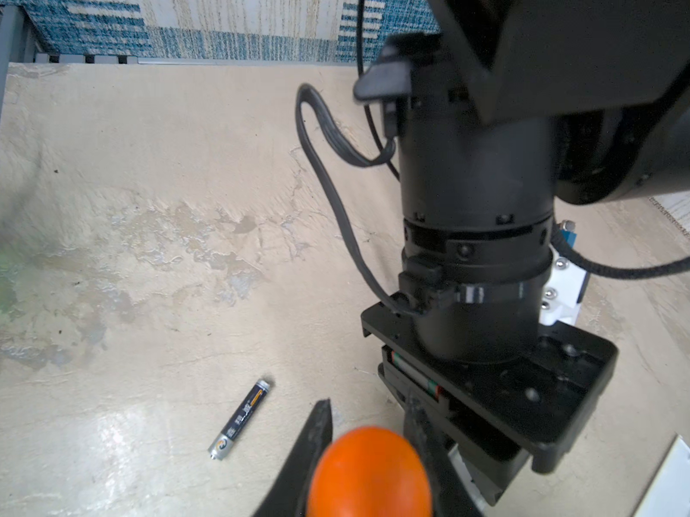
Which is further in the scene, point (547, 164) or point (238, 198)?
point (238, 198)

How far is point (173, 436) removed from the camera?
174 millimetres

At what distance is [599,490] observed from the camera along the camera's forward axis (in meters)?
0.194

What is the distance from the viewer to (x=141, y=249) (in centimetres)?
22.4

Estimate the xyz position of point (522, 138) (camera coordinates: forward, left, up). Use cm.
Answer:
(8.0, -5.2, 3.3)

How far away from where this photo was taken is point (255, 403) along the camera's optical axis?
0.181 m

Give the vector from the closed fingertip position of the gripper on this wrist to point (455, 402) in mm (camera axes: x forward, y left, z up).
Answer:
(22, -39, -6)

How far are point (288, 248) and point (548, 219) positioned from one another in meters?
0.191

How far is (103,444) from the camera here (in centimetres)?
16.8

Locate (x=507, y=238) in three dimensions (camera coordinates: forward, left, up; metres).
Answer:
(0.092, -0.054, 0.006)

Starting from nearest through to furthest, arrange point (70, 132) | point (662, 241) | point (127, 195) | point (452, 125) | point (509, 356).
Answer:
point (452, 125)
point (509, 356)
point (127, 195)
point (70, 132)
point (662, 241)

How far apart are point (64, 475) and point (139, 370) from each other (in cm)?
5.1

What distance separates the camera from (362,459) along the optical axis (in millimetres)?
66

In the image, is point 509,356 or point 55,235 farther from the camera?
point 55,235

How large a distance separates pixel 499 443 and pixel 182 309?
0.200m

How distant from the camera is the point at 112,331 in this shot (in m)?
0.195

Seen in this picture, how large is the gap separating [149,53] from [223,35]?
9.5 centimetres

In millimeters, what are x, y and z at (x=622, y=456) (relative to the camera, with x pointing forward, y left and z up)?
(208, -213, -142)

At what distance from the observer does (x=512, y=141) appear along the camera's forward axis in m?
0.081

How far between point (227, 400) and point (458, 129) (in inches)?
7.43

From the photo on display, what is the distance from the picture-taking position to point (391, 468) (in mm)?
66

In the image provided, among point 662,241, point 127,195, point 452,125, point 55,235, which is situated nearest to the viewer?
point 452,125

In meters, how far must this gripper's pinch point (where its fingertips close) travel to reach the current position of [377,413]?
0.113

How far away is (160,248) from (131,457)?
0.125m

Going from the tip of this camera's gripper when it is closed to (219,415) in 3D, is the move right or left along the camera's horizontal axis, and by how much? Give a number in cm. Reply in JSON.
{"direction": "left", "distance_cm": 8.1}

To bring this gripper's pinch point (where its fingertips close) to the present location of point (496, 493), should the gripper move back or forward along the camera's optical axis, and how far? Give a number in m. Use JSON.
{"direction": "forward", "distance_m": 0.019}

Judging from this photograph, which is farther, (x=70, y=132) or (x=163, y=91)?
(x=163, y=91)
